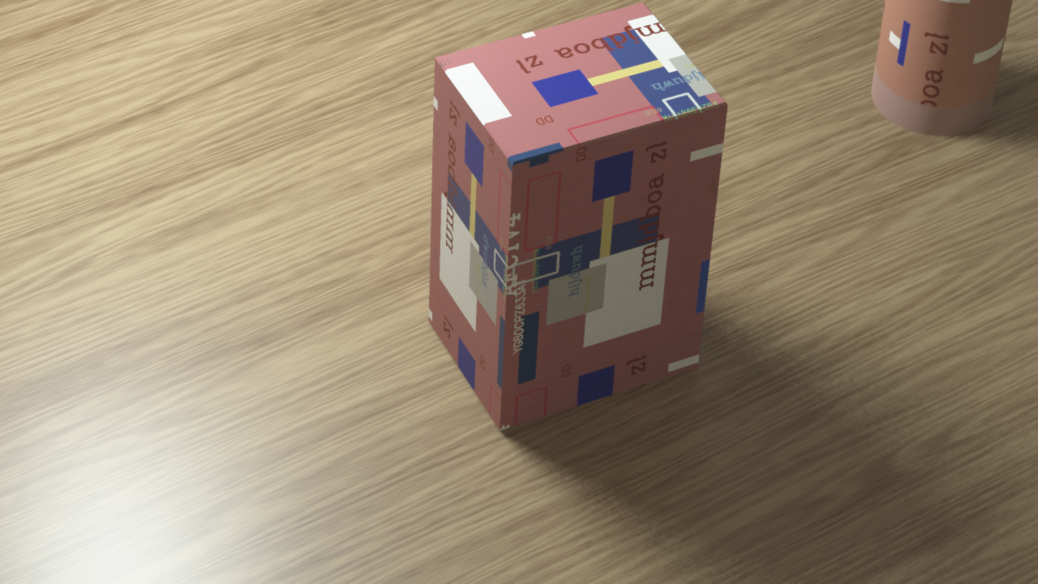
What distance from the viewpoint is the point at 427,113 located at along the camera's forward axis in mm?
1133

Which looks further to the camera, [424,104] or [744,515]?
[424,104]

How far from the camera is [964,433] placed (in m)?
1.012

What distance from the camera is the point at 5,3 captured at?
117.5 cm

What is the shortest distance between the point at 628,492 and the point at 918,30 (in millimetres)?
243

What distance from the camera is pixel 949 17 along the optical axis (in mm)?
1094

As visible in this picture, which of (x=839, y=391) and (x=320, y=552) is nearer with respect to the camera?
(x=320, y=552)

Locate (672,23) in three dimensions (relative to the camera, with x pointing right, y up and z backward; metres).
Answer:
(0.065, 0.114, -1.183)

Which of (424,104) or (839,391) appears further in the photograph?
(424,104)

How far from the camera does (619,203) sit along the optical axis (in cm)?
95.3

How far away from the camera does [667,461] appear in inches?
39.21

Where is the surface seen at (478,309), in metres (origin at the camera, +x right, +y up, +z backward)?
(-0.014, -0.006, -0.988)

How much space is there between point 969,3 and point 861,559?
246 millimetres

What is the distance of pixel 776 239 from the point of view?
108.5cm

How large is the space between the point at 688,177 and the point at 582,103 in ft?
0.157

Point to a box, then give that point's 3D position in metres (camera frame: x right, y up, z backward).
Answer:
[572,212], at (0.018, 0.027, -0.945)

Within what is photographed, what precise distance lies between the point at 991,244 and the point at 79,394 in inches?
13.99

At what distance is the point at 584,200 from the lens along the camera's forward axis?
0.944 metres
